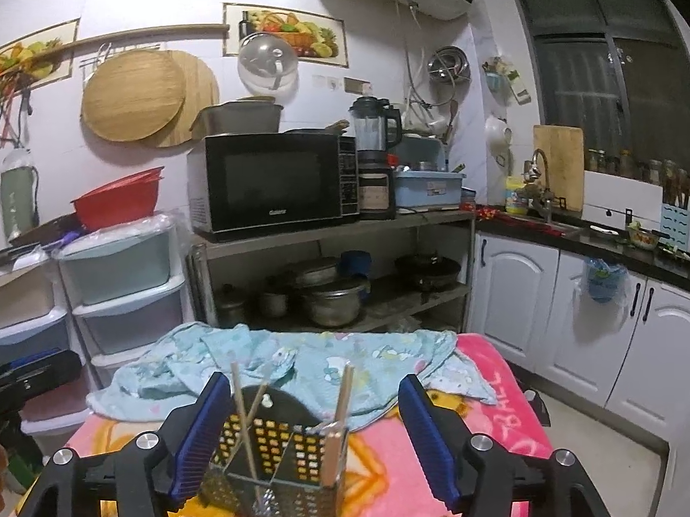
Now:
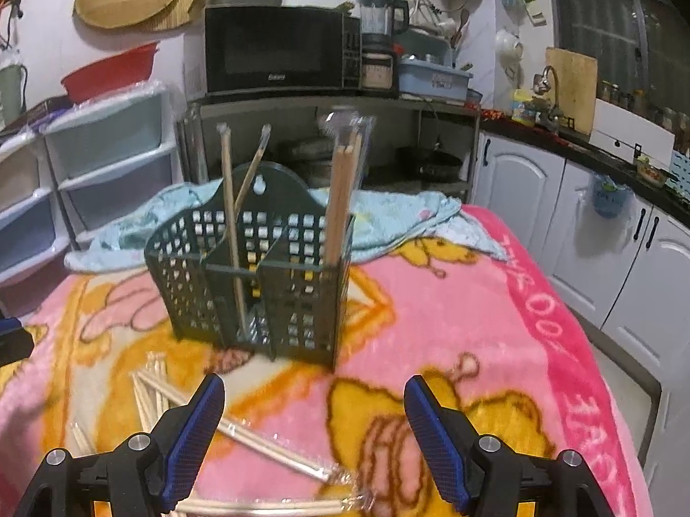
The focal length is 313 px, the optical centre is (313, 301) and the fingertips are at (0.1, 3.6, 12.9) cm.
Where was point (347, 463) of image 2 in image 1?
out of view
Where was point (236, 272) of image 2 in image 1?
[254, 482]
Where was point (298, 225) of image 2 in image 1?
[302, 432]
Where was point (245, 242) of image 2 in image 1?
[258, 440]
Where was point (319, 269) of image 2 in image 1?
[319, 487]
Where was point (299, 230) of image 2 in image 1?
[303, 436]
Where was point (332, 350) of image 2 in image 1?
out of view
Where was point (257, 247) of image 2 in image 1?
[268, 443]
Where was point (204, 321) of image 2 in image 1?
[227, 500]
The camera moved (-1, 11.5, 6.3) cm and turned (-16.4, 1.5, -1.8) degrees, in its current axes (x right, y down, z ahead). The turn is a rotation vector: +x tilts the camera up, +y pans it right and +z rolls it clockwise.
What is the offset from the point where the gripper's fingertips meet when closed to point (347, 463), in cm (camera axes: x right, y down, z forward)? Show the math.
Match in image 1: out of view, so can't triangulate
Depth by eye ≈ 20.8 cm
Right of the camera ≈ 2.5 cm
Down from the camera ≈ 12.0 cm
From the fingertips = (right, down, depth) - fingertips = (2.5, 12.0, 20.8) - (0.1, 3.6, 12.9) = (2.4, 8.4, 7.9) cm
Between the fingers? no
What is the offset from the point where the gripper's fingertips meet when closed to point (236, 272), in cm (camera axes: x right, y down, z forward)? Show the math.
Match in image 1: (254, 482)
Lens distortion: too large to triangulate
Depth by eye ≈ 23.9 cm
Right of the camera ≈ -6.1 cm
Down from the camera ≈ -2.3 cm
From the fingertips = (right, down, depth) - fingertips = (-6.1, -2.3, 23.9) - (0.1, 3.6, 12.9) = (-6.2, -5.9, 11.0) cm
Between the fingers? no
